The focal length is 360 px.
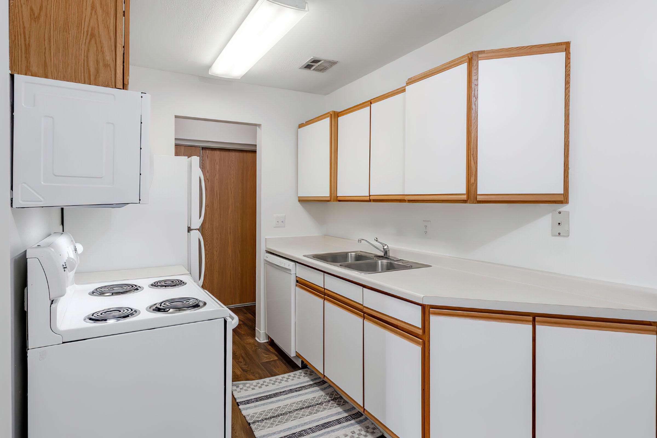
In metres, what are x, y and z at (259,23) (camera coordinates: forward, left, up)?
(2.12, 0.40, 1.14)

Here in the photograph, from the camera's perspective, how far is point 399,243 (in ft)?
9.31

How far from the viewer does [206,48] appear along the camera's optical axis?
2609 millimetres

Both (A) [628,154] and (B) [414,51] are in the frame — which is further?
(B) [414,51]

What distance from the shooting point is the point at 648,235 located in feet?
5.00

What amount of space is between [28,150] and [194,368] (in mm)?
990

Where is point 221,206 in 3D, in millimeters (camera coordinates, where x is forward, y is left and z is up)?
(4355, 1276, 152)

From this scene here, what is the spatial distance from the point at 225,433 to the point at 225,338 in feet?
1.37

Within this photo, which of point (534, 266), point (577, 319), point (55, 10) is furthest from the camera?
point (534, 266)

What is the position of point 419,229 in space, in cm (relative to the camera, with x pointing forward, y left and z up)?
(266, -66, -7)

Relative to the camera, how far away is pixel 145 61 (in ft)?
9.37

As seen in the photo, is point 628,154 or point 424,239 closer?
point 628,154

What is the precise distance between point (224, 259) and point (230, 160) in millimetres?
1207

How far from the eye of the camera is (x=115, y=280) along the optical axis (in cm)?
211

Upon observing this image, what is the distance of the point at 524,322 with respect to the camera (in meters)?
1.51

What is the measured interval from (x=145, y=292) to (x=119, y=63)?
1.11 meters

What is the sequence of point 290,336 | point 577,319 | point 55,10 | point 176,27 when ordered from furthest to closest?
point 290,336
point 176,27
point 577,319
point 55,10

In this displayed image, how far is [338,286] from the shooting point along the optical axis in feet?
7.55

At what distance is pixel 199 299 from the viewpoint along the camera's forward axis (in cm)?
174

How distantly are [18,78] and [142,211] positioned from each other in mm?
1418

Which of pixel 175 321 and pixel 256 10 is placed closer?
pixel 175 321

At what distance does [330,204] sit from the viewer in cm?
377

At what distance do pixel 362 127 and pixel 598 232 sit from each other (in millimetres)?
1652
